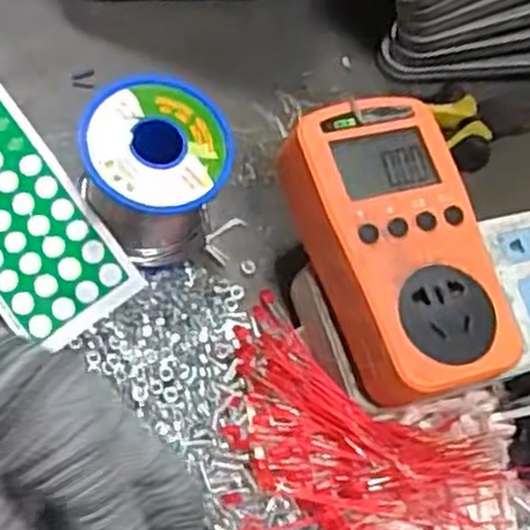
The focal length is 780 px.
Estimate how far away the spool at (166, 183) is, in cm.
35.8
